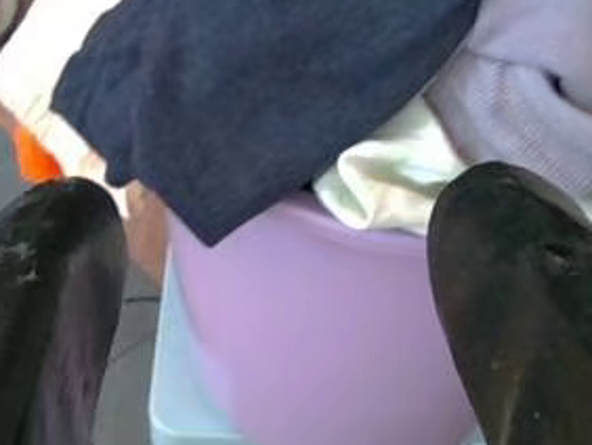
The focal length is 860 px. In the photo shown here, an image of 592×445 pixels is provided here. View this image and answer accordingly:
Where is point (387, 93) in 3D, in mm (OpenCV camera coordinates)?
(31, -44, 293)

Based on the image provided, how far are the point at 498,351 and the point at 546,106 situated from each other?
215 mm

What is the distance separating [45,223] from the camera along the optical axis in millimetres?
82

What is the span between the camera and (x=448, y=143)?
30.5 cm

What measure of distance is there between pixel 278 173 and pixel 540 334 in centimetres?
24.2

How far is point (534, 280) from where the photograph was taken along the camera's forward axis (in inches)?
3.08

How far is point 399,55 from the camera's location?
11.25 inches

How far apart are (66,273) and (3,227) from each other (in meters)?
0.012

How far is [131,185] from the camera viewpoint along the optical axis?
352 mm

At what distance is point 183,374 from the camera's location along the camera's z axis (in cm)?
67.4

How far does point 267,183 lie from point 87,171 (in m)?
0.120

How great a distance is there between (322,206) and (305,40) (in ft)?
0.239

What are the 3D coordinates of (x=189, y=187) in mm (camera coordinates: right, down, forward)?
(-40, -13, 325)

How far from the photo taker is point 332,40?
0.285 metres

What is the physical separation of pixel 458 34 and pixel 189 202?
11.6 cm

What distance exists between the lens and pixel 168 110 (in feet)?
1.038

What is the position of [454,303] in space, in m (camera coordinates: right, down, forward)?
(0.017, 0.009, 0.098)

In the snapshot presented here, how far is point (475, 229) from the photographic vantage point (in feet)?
0.308
